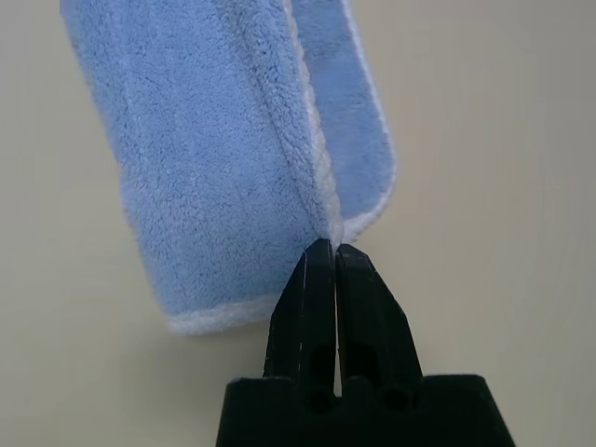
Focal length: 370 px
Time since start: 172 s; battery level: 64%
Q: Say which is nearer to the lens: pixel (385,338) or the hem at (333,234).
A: pixel (385,338)
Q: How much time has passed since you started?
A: 172 seconds have passed since I started.
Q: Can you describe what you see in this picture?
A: A black two-fingered gripper is at the white edge of a folded light blue cloth, above a plain beige surface.
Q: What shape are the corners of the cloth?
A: The cloth's corners are rounded.
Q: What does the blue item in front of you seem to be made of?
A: Soft, fluffy terry-like fabric
